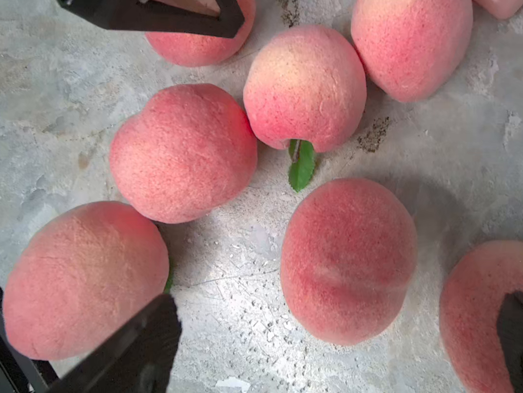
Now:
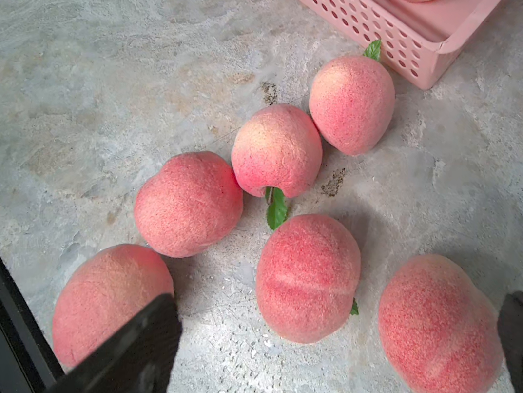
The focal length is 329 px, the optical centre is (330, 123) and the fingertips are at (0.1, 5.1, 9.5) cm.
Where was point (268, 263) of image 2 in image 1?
[302, 249]
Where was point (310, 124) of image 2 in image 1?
[354, 56]
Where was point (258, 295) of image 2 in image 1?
[284, 282]
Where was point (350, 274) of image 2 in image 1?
[411, 265]
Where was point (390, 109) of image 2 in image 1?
[465, 42]
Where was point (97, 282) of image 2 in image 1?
[61, 258]
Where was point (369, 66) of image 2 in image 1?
out of view
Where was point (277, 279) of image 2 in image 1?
[316, 271]
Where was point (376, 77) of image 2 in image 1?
out of view
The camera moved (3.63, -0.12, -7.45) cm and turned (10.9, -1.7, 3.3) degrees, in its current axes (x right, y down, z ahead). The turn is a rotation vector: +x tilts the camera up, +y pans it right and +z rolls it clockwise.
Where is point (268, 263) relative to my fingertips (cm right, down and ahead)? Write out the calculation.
In image 1: (302, 249)
Lens distortion: small
With the camera's turn undone = (302, 249) rotated by (-10.9, 1.7, -3.3) degrees = (319, 328)
Parallax in y = 328 − 263 = 65 px
Pixels from centre = 328 − 123 = 205 px
Depth = (focal length × move down − pixels from centre × move ahead) ÷ parallax = (329 × (-0.12) − 205 × (-7.45)) ÷ 65 = (-39.48 − (-1527.25)) ÷ 65 = 1487.77 ÷ 65 = 22.9 cm
Right of the camera ≈ -4.3 cm
Down from the camera ≈ 9.1 cm
From the fingertips = (right, down, depth) − fingertips = (-4.3, 9.1, 22.9) − (0.1, 5.1, 9.5) = (-4.4, 4.0, 13.4) cm
Is that point where the fingertips would close? no
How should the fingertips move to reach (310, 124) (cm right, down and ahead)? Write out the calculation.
In image 1: (354, 56)
Lens distortion: small
With the camera's turn undone = (354, 56) rotated by (-10.9, 1.7, -3.3) degrees = (361, 118)
Parallax in x = 361 − 310 = 51 px
Pixels from centre = 361 − 330 = 31 px
Depth = (focal length × move right − pixels from centre × move ahead) ÷ parallax = (329 × 3.63 − 31 × (-7.45)) ÷ 51 = (1194.27 − (-230.95)) ÷ 51 = 1425.22 ÷ 51 = 27.9 cm
Right of the camera = (x − centre x) × depth ÷ focal length = (310 − 330) × 27.9 ÷ 329 = -1.7 cm
Down from the camera = (y − centre y) × depth ÷ focal length = (124 − 123) × 27.9 ÷ 329 = 0.1 cm
From the fingertips = (right, down, depth) − fingertips = (-1.7, 0.1, 27.9) − (0.1, 5.1, 9.5) = (-1.8, -5.0, 18.4) cm
Is that point where the fingertips would close? no
